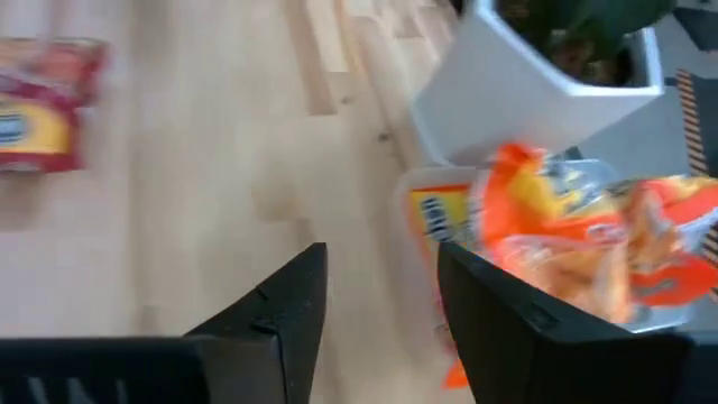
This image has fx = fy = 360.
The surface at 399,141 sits 12.9 inches from the camera.
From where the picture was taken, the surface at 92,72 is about 10.9 inches away.
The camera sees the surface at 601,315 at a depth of 7.1 inches.
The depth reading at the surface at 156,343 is 1.4 inches.
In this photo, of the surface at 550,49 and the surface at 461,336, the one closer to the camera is the surface at 461,336.
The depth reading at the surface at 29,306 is 8.3 inches.
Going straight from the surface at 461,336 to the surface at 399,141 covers 9.9 inches.
